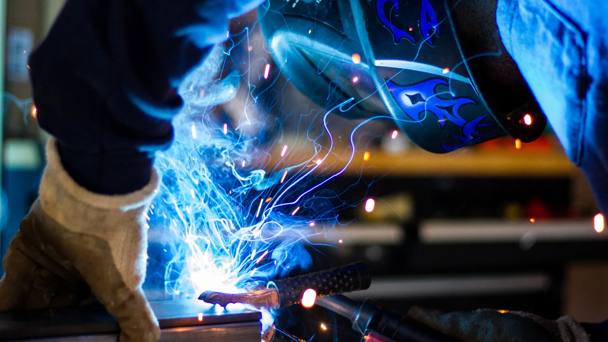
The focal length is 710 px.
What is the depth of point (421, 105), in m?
0.88
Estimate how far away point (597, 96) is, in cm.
66.6
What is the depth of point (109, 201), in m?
0.68
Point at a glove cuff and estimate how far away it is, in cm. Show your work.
Pixel: (87, 194)
Endpoints: (44, 174), (151, 201)
Apparent span = √((151 - 44)² + (201 - 174)²) = 110 px
Real span ≈ 10.7 cm
Depth = focal length · real span / apparent span = 710 · 10.7 / 110 = 69.1 cm
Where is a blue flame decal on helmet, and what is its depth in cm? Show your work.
Pixel: (428, 101)
Endpoints: (388, 89), (476, 104)
Apparent span = √((476 - 388)² + (104 - 89)²) = 89 px
Real span ≈ 11.0 cm
Depth = focal length · real span / apparent span = 710 · 11.0 / 89 = 87.8 cm
